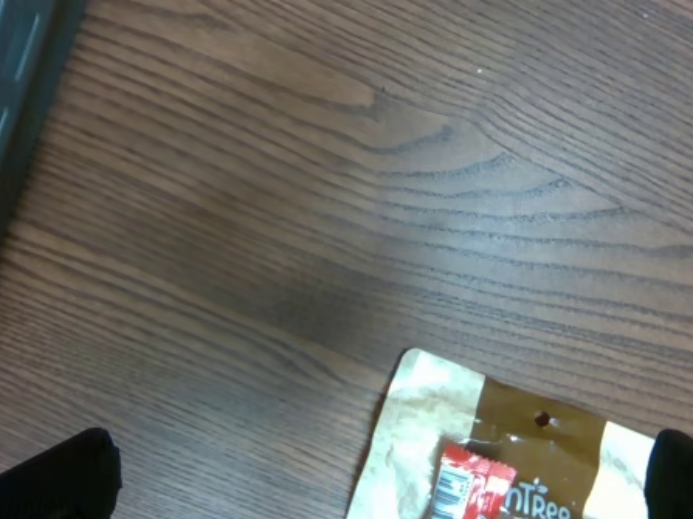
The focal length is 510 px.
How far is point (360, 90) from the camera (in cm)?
23.5
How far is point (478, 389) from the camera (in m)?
0.26
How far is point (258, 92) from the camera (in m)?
0.23
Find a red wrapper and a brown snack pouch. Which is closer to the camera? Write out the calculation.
Red wrapper: at (475, 479), depth ≈ 23.0 cm
Brown snack pouch: at (579, 457), depth ≈ 25.6 cm
Depths: 23.0 < 25.6
Answer: red wrapper
